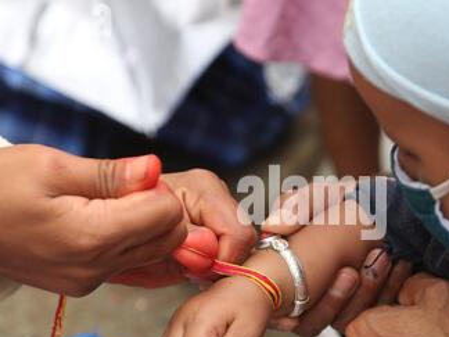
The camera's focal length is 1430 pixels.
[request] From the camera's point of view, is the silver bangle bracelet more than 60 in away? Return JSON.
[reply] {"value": false}
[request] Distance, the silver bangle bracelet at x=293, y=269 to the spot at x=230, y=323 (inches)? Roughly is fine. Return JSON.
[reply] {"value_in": 2}
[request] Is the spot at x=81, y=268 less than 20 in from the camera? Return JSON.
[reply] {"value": false}
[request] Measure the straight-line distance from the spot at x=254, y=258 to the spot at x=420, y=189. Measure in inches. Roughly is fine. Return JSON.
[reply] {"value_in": 5}
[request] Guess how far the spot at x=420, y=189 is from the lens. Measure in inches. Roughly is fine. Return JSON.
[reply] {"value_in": 29}
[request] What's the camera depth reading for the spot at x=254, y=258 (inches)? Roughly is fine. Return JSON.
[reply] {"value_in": 32}
